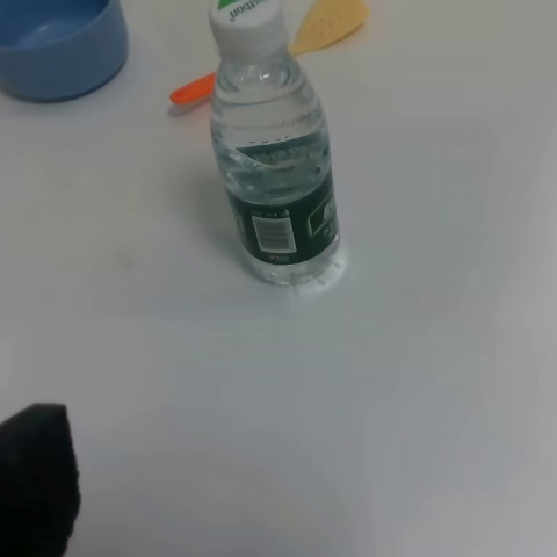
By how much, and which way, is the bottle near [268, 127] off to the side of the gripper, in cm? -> 4.3 centimeters to the left
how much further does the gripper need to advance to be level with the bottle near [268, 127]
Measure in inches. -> 9.4 inches
